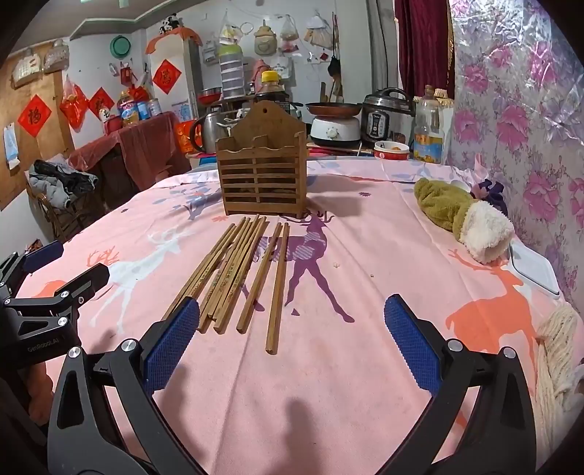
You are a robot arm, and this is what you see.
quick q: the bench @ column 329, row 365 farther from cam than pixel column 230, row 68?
No.
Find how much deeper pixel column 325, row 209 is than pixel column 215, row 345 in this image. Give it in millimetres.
Roughly 209 mm.
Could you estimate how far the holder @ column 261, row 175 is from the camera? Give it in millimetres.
Roughly 351 mm.
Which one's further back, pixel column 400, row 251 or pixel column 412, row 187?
Pixel column 412, row 187.
